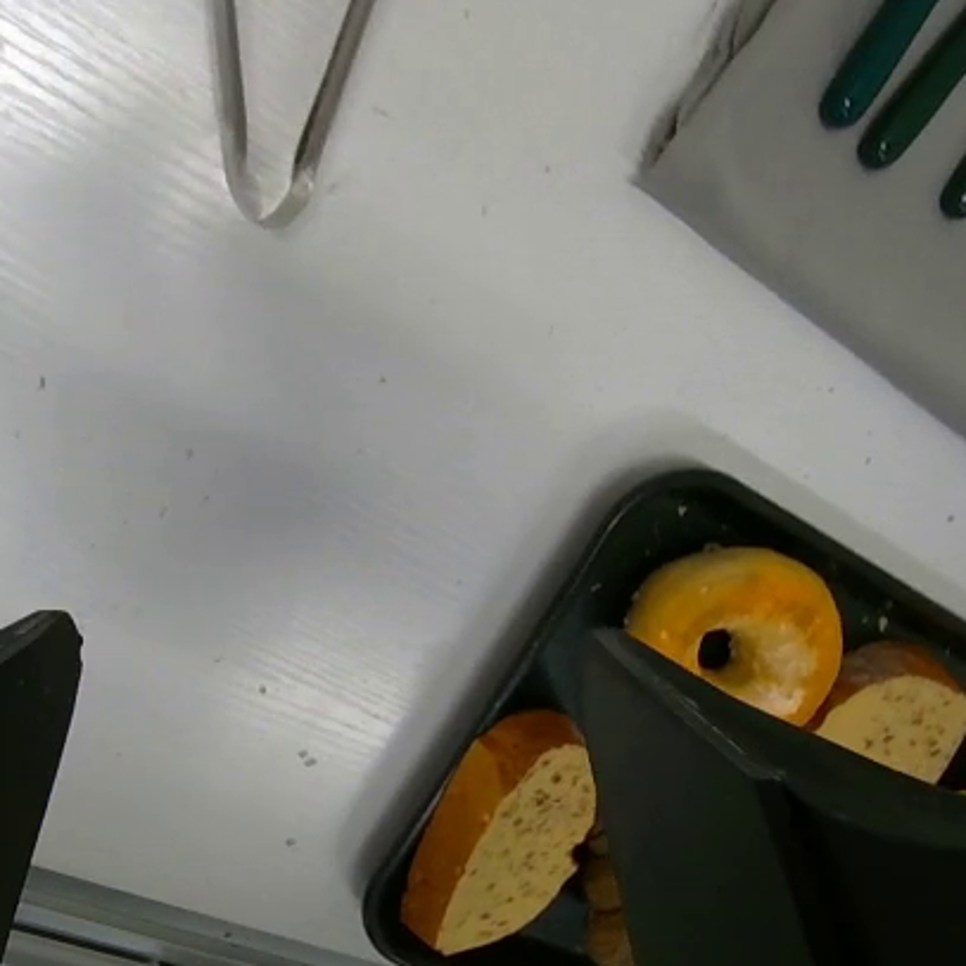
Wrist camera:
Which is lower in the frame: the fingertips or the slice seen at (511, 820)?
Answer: the slice seen at (511, 820)
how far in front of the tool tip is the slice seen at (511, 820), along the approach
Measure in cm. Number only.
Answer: 5.7
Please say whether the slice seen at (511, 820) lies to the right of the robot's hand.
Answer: yes
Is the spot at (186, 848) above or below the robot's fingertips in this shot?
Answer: below
